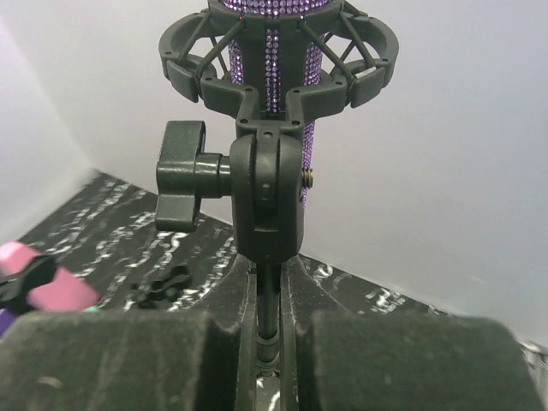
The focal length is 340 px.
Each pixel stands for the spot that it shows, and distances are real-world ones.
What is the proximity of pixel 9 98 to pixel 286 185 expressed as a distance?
959 millimetres

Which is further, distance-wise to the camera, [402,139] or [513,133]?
[402,139]

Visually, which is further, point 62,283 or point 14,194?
point 14,194

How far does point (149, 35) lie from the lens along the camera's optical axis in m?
0.555

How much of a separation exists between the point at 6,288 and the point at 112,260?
408 mm

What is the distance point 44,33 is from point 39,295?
533 millimetres

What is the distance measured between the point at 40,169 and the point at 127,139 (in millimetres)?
282

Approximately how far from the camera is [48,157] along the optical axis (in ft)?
2.940

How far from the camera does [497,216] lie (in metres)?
0.454

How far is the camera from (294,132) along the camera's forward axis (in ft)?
0.324

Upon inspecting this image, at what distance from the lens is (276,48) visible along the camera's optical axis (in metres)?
0.122

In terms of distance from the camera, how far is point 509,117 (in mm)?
366

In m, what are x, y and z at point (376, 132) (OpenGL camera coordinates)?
(0.141, 0.106, -0.462)

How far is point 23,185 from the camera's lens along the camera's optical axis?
861 mm

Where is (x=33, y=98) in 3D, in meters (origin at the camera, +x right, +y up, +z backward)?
(-0.595, 0.274, -0.820)

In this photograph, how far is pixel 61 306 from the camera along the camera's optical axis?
0.631 meters

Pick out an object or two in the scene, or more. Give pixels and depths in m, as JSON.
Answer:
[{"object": "glittery microphone", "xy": [270, 51], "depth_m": 0.123}, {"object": "raised stand", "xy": [267, 197], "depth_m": 0.091}]

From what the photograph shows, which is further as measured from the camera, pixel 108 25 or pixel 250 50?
pixel 108 25
